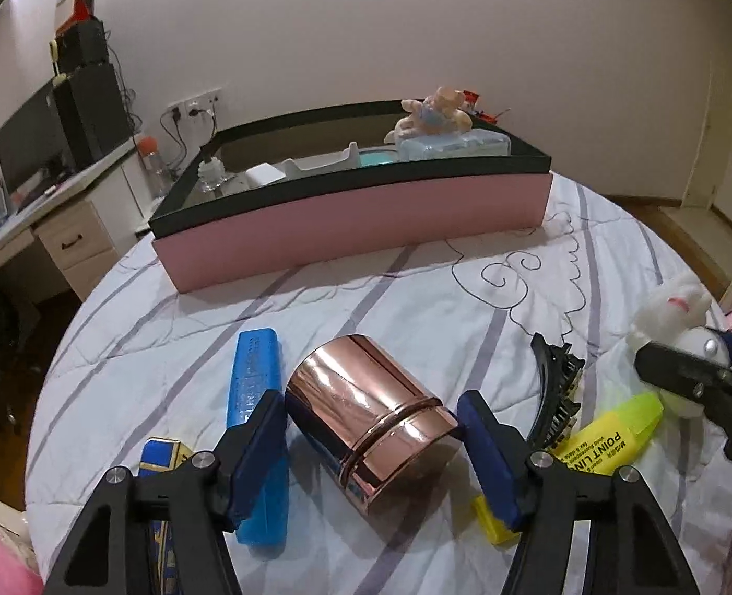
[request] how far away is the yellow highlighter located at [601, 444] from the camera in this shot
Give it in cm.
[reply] 9.2 cm.
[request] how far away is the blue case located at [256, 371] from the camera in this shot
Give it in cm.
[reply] 13.4 cm.
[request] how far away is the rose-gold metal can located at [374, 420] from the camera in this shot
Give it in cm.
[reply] 8.6 cm.
